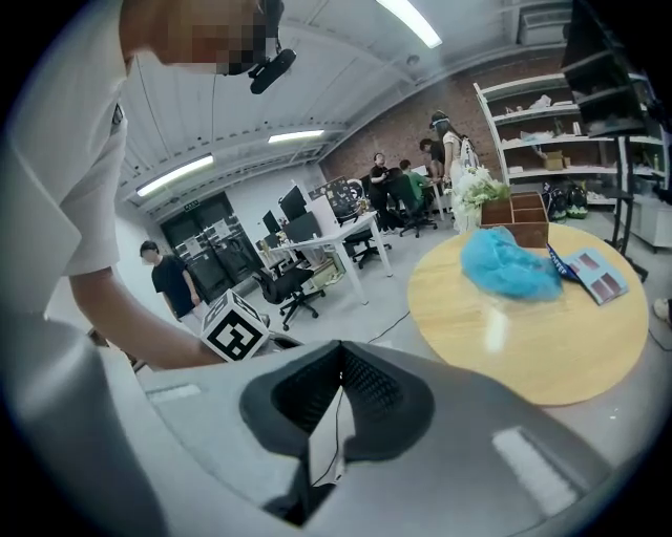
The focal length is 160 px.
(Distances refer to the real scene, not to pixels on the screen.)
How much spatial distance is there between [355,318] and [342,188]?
1.175 m

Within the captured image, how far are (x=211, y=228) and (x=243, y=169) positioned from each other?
1705 millimetres

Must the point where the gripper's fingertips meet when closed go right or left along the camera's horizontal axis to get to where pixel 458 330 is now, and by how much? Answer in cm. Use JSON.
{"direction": "right", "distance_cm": 21.4}

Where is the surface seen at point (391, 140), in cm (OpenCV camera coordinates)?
(115.9, -282.1, 295.3)

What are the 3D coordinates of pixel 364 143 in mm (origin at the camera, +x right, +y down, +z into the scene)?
(632, -3076, 3415)

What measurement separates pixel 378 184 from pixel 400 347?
8.520ft

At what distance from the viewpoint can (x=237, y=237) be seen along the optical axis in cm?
380.3

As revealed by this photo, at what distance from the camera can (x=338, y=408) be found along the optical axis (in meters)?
0.746

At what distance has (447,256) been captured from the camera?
0.433m

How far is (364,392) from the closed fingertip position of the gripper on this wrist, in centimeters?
4.3

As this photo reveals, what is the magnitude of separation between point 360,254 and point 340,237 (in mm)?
1293

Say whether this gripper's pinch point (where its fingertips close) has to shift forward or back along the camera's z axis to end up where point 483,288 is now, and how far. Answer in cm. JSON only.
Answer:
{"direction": "forward", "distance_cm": 16.1}

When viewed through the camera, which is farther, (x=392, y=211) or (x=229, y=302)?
(x=392, y=211)

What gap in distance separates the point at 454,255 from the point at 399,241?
2.315 m

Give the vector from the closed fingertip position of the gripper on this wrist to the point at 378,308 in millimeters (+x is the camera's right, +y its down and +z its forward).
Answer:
(363, 357, 1299)

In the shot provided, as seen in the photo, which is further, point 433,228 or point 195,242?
point 195,242

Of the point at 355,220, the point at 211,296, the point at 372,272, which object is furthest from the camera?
the point at 211,296

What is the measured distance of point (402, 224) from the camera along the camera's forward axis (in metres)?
3.070

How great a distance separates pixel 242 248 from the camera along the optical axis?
135.7 centimetres

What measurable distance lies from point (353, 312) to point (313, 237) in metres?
0.825

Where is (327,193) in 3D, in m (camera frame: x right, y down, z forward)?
(-0.112, -0.625, 1.321)

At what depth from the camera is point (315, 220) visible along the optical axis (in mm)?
1354

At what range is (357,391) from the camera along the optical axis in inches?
3.32

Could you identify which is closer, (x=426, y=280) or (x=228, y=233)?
(x=426, y=280)

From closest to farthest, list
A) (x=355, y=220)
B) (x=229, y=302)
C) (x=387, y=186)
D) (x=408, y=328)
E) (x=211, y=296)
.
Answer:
(x=229, y=302) → (x=408, y=328) → (x=355, y=220) → (x=387, y=186) → (x=211, y=296)

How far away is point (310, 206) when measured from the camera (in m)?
1.303

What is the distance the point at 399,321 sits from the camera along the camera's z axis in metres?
1.170
